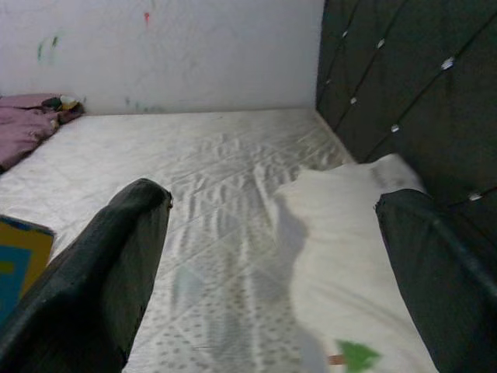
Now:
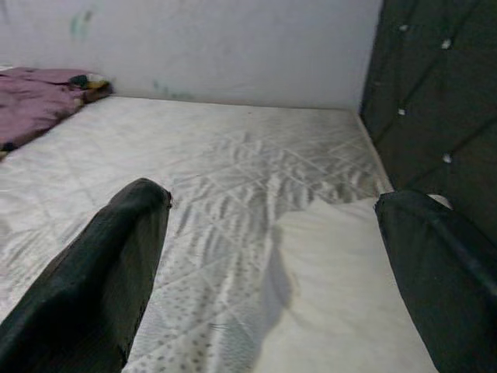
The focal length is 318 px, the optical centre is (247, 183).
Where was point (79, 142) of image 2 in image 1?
[68, 158]
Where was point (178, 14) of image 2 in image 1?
[145, 34]
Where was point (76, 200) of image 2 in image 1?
[86, 205]
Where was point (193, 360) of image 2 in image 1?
[235, 301]
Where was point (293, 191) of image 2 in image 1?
[277, 174]
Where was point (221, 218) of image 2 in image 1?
[223, 202]
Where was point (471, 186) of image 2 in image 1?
[415, 142]
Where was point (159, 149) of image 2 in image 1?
[149, 156]
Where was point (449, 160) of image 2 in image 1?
[395, 129]
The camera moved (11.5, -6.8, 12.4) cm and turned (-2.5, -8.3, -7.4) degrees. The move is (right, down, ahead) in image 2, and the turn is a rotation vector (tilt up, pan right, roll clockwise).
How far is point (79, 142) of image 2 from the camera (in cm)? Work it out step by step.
In image 1: (68, 158)
Lens distortion: small
With the camera's turn undone = (68, 158) rotated by (2.5, 8.3, 7.4) degrees = (129, 127)
Shift in x = 129 - 79 = 50 px
Pixels from centre = 129 - 247 = -118 px
Depth = (focal length · move right - pixels from centre · move ahead) / shift = (318 · 11.5 - (-118) · 12.4) / 50 = (3657 - (-1463.2)) / 50 = 5120.2 / 50 = 102.4 cm
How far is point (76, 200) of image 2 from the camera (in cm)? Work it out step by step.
In image 1: (86, 205)
Lens distortion: small
With the camera's turn undone = (86, 205) rotated by (2.5, 8.3, 7.4) degrees = (140, 173)
Shift in x = 140 - 76 = 64 px
Pixels from centre = 140 - 247 = -107 px
Depth = (focal length · move right - pixels from centre · move ahead) / shift = (318 · 11.5 - (-107) · 12.4) / 64 = (3657 - (-1326.8)) / 64 = 4983.8 / 64 = 77.9 cm
